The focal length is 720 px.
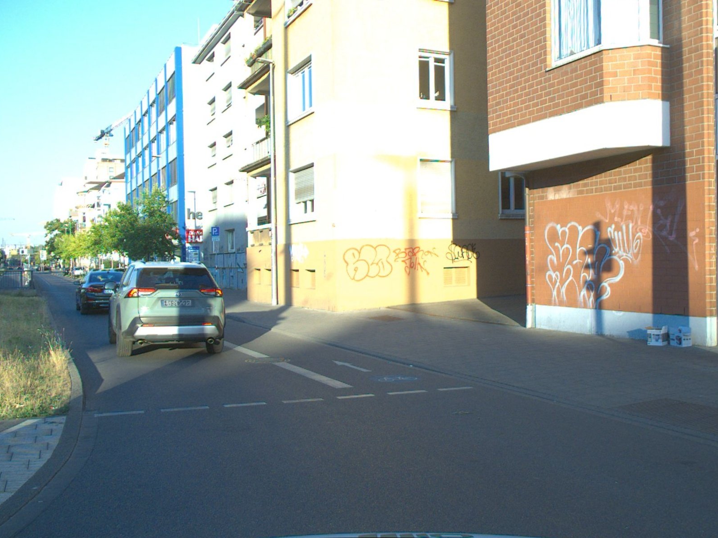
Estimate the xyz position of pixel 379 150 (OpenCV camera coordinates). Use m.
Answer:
(0.65, -3.52, 22.57)

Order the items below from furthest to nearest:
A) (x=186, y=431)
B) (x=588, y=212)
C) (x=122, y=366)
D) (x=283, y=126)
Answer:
(x=283, y=126) > (x=588, y=212) > (x=122, y=366) > (x=186, y=431)

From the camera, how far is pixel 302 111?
25.4 meters

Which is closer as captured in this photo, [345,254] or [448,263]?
[345,254]

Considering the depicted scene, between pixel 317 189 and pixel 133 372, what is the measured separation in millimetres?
13601

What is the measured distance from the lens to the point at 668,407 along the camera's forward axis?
762cm

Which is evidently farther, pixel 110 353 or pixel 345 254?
pixel 345 254

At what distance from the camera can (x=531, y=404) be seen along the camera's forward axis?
8107mm

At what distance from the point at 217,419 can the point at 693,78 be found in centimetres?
946

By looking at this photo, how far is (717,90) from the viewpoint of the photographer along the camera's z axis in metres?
11.7

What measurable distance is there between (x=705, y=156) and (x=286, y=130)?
16914mm

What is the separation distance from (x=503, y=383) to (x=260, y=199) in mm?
30147

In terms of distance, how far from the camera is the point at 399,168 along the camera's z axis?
74.8 feet

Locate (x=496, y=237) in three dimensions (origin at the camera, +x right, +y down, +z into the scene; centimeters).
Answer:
(465, -101, 2427)

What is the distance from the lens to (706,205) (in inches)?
461

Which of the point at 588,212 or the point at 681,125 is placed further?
the point at 588,212

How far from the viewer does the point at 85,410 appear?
792cm

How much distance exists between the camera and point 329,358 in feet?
40.6

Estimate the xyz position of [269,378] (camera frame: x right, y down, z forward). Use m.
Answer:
(-1.25, 1.47, 10.23)

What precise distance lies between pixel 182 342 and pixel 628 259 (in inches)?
321

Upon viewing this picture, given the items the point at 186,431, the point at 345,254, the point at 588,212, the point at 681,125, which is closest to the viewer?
the point at 186,431

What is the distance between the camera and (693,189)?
473 inches

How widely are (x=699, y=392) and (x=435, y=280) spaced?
49.7ft
